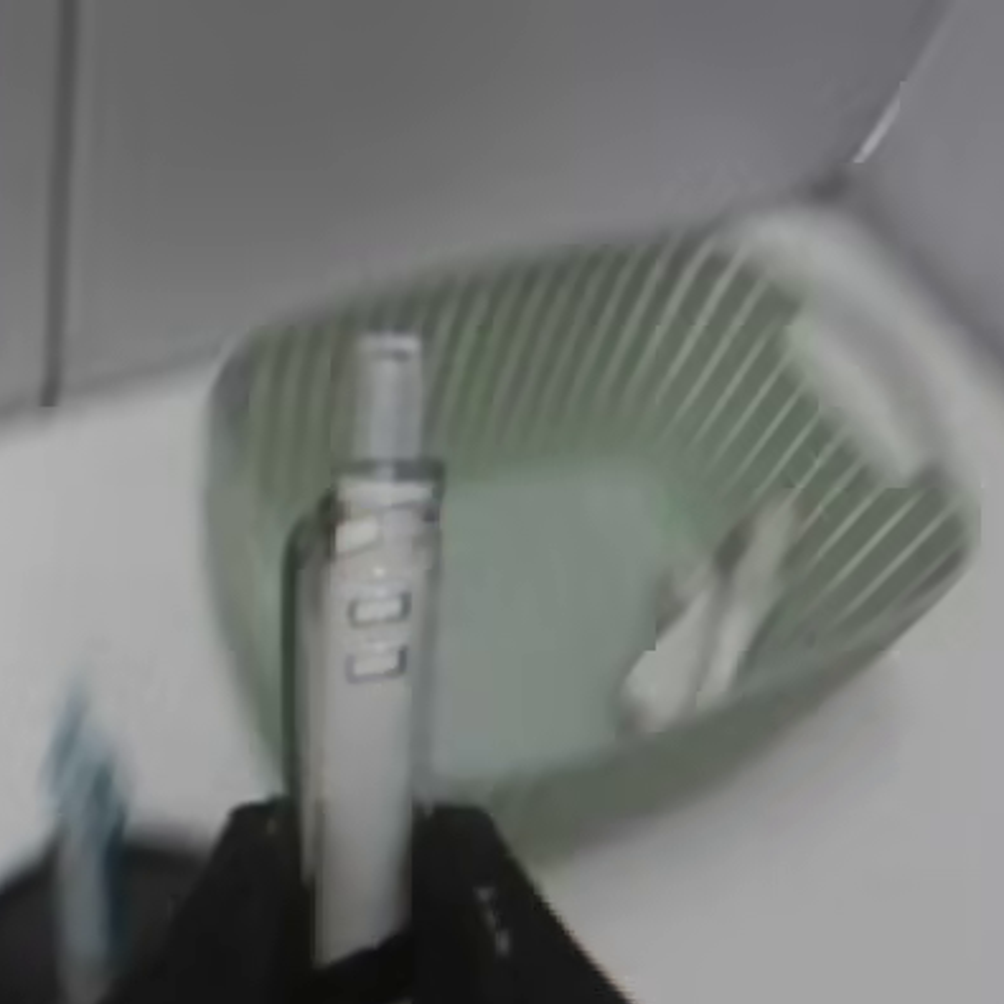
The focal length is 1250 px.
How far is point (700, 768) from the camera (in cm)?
38.3
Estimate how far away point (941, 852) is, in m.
0.410
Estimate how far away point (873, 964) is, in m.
0.383
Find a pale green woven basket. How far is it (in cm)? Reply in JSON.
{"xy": [621, 395], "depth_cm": 47.3}
